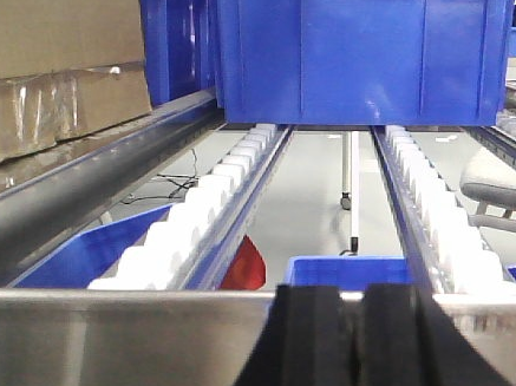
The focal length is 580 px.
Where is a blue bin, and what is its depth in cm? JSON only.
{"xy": [358, 43], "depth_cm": 65.2}
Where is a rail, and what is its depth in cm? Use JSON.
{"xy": [175, 125], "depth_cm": 60.6}
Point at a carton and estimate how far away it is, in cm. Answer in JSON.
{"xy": [51, 19], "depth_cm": 42.7}
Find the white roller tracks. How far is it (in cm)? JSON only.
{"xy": [219, 205], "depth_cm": 38.3}
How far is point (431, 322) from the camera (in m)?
0.096
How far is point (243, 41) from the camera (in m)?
0.666
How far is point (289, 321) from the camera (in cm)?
9.7
